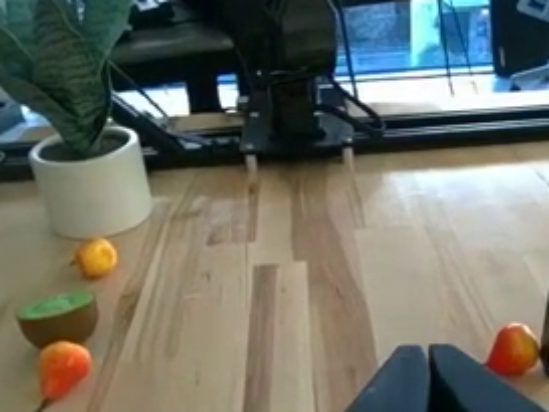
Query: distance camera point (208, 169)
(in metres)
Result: 0.749 m.
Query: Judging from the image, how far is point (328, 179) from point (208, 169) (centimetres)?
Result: 14.1 cm.
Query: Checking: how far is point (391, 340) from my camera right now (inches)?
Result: 17.4 in.
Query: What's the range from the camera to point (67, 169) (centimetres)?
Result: 60.1 cm.
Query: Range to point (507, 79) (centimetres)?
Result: 335.7 cm.
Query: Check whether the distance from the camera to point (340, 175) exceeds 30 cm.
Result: Yes.
